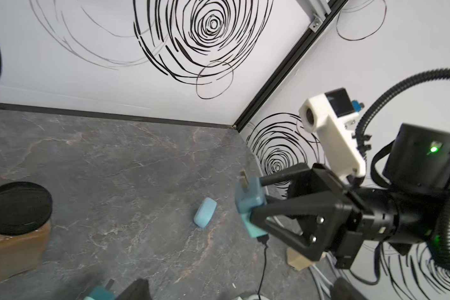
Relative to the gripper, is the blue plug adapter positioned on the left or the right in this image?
right

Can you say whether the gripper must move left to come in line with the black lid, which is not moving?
yes

